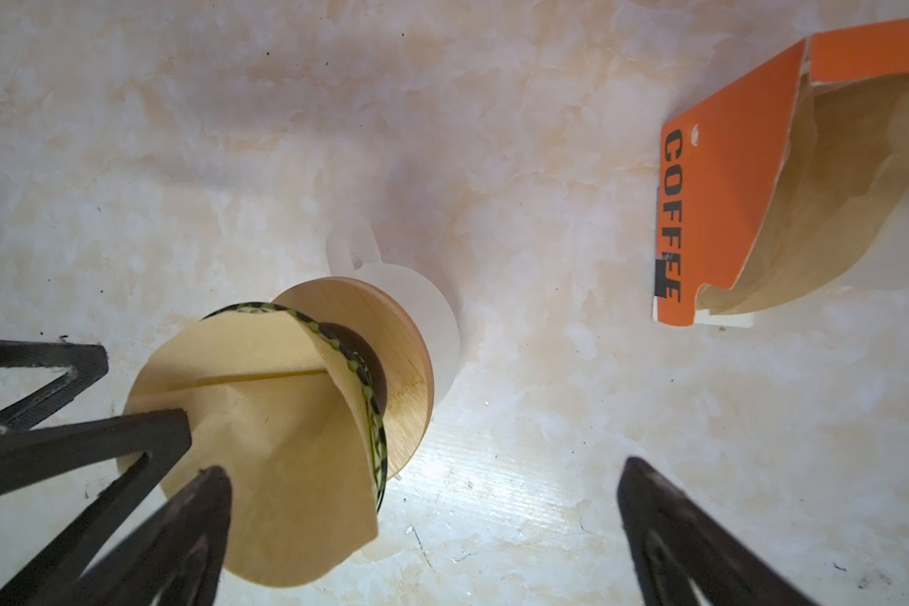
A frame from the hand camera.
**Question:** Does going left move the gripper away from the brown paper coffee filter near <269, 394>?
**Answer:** no

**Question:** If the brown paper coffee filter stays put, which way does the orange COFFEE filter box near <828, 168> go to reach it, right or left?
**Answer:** left

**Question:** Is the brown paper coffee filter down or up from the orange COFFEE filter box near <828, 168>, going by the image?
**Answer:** down

